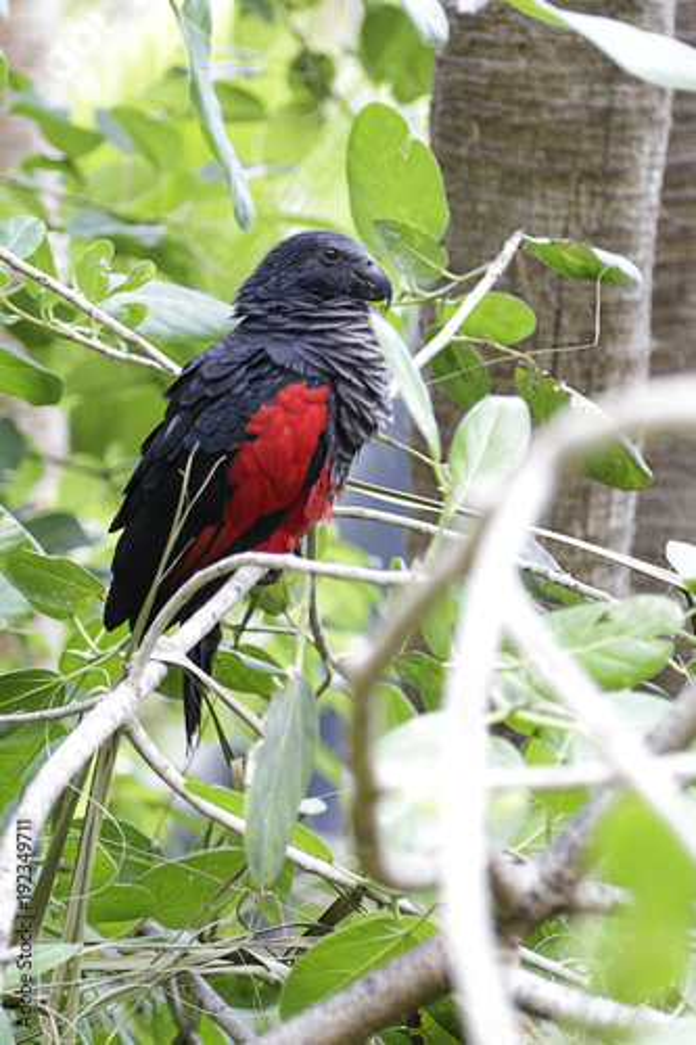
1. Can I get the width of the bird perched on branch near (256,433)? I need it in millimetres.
The physical width of the bird perched on branch near (256,433) comes out to 151 mm.
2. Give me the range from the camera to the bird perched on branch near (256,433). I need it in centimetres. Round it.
From where the picture was taken, the bird perched on branch near (256,433) is about 110 cm away.
